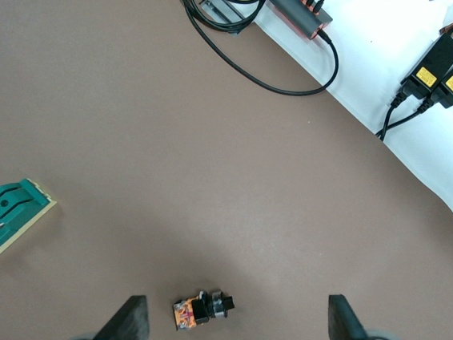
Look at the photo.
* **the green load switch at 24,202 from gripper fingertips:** 35.6 cm.
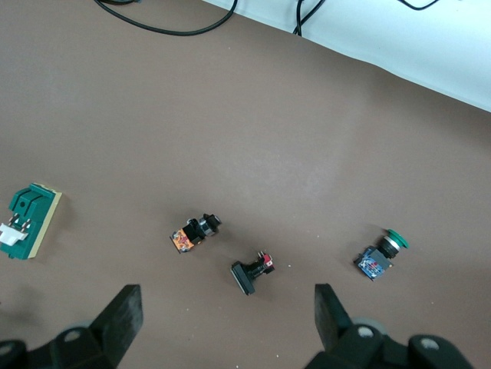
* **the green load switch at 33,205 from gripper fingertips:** 44.4 cm.
